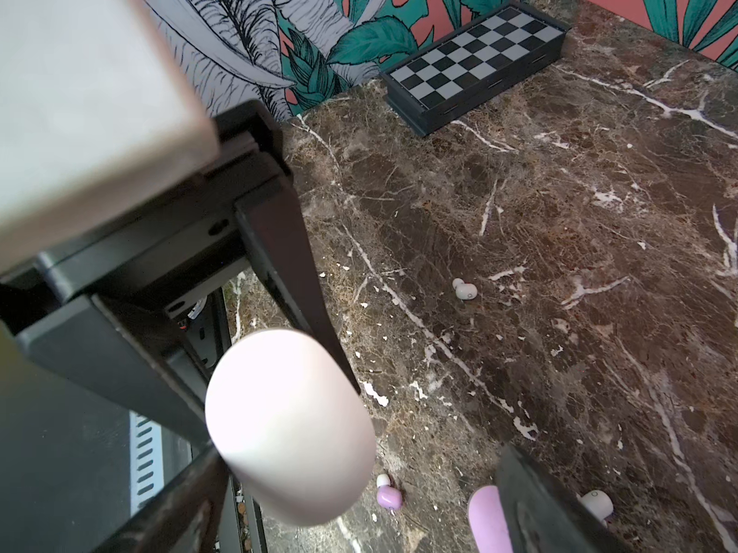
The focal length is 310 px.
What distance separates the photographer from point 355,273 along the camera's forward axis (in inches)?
14.95

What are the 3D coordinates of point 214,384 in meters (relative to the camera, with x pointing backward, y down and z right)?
(-0.089, 0.030, -0.045)

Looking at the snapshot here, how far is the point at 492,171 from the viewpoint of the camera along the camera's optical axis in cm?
41.3

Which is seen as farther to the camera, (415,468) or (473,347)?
(473,347)

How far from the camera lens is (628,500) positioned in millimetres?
238

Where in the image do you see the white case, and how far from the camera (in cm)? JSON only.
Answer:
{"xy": [291, 432], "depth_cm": 8.8}

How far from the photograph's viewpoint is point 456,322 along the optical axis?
328 mm

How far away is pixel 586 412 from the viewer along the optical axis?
27.0 cm

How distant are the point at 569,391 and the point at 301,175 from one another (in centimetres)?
42.5

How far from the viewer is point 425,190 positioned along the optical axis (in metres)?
0.421

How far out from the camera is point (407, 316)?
1.122 ft

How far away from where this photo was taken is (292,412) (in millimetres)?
88

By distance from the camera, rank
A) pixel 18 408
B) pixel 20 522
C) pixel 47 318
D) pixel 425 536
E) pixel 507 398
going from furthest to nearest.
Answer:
pixel 18 408
pixel 20 522
pixel 507 398
pixel 425 536
pixel 47 318

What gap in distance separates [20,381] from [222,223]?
51.7 cm

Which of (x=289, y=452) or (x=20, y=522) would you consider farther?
(x=20, y=522)

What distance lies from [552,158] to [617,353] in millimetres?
237

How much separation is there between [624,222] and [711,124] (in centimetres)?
17.5

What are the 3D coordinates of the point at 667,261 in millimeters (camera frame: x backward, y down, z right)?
(-318, -13, 297)
